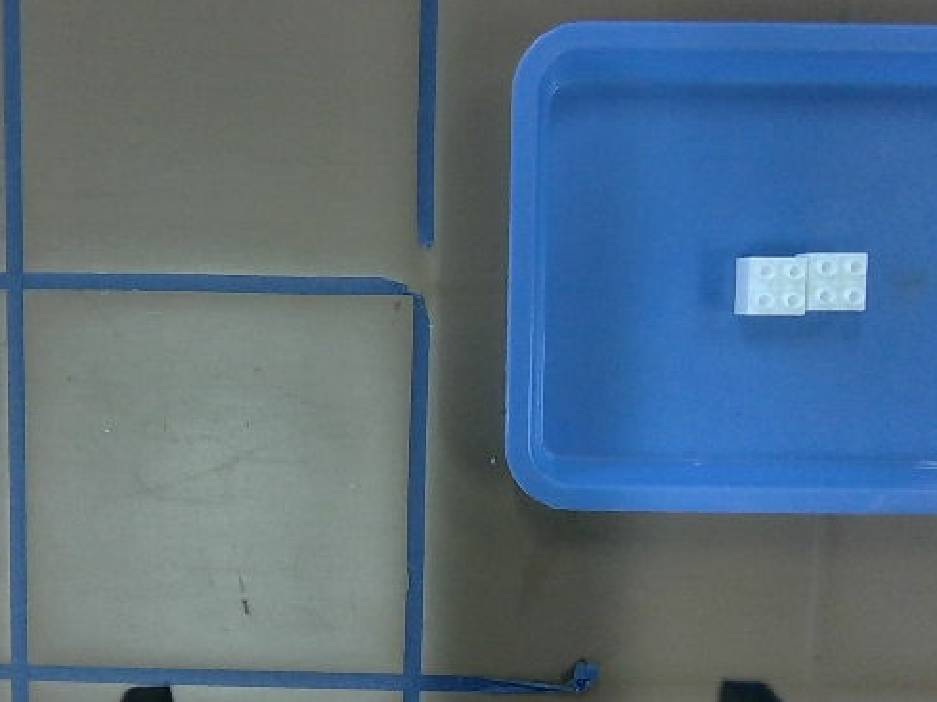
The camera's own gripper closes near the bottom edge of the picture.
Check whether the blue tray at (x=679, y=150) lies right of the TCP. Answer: Yes.
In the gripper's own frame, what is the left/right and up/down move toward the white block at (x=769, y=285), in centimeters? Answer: Right by 20.0 centimeters / up by 6.9 centimeters.
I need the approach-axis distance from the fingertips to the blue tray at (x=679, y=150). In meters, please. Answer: 0.366 meters.
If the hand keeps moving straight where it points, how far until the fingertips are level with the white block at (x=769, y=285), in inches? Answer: 13.5 inches.
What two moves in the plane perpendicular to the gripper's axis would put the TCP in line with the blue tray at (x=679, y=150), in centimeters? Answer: Right by 15.5 centimeters / up by 14.5 centimeters.
